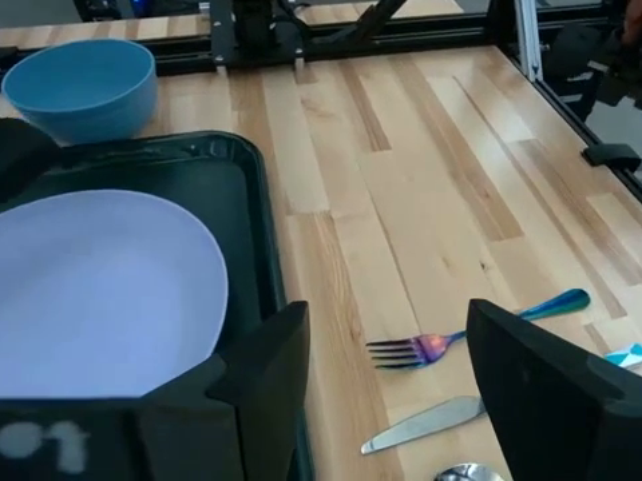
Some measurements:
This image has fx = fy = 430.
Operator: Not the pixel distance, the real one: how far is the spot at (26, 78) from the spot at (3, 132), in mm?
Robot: 212 millimeters
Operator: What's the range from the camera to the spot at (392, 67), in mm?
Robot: 609 millimeters
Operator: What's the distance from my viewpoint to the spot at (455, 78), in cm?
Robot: 58.8 centimeters
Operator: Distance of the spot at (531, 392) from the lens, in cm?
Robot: 7.3 centimeters
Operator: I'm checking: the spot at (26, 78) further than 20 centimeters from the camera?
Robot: yes
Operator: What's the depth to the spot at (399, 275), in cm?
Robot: 37.6 centimeters
